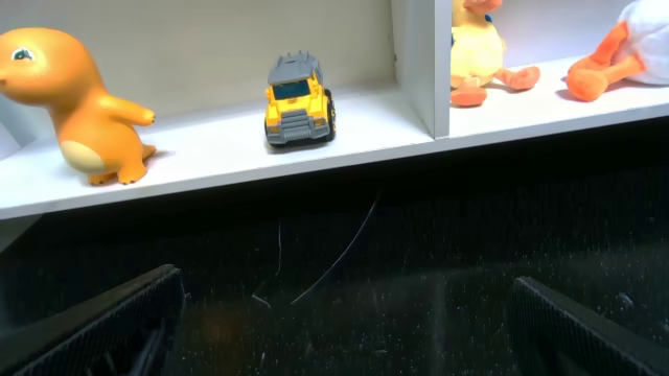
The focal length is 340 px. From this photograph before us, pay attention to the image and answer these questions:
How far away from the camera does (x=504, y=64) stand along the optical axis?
0.396m

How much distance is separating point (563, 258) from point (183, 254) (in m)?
0.362

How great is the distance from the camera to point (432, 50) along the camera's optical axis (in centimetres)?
25.1

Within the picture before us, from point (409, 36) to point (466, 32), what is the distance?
0.059m

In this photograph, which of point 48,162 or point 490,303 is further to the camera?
point 48,162

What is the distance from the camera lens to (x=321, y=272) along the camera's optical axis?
0.311m

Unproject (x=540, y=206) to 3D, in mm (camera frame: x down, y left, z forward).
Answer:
(17, -210, 330)

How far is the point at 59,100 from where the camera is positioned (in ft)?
0.871

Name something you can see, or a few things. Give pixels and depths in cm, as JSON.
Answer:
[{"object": "truck", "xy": [300, 100], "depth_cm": 29.4}, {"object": "plush duck", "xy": [480, 56], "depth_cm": 32.8}]

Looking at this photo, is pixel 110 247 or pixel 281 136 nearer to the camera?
pixel 281 136

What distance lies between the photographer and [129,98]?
17.93 inches

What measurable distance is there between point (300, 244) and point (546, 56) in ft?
1.174

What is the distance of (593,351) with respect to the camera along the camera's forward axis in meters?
0.065

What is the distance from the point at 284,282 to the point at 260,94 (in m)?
0.265

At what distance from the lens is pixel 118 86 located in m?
0.448

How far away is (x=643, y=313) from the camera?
0.751ft

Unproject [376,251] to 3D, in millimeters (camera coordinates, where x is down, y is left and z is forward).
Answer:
(59, -47, 321)

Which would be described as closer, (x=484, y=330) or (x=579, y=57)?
(x=484, y=330)
